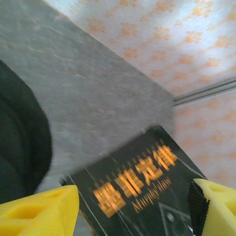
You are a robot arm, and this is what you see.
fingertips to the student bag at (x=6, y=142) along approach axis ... 0.170m.
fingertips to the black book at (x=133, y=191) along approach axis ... 0.092m.
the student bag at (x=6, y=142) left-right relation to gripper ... Left.
